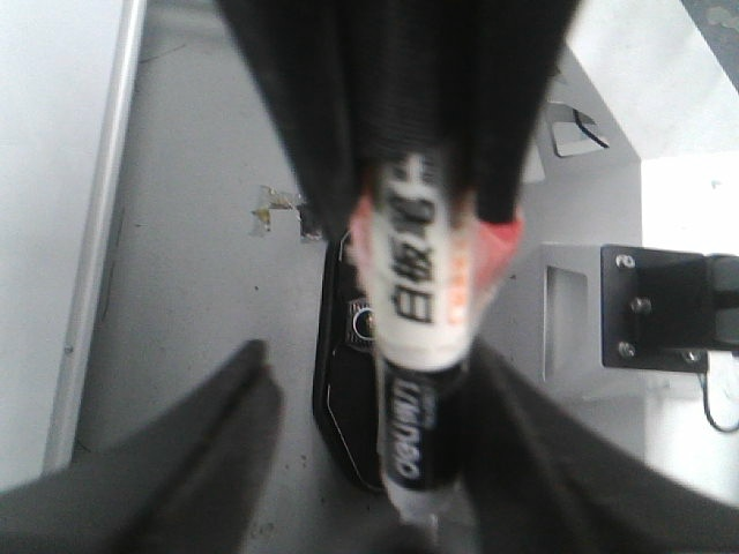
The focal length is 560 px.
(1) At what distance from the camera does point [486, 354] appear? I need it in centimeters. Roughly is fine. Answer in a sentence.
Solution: From the lens, point [486, 354] is about 11 centimeters away.
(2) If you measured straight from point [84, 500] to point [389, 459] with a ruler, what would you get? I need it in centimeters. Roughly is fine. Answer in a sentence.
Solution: Going straight from point [84, 500] to point [389, 459] covers 6 centimeters.
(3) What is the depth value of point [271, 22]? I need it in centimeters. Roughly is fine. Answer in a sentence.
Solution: The z-distance from the camera to point [271, 22] is 6 centimeters.
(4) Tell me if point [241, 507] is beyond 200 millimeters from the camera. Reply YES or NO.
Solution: NO
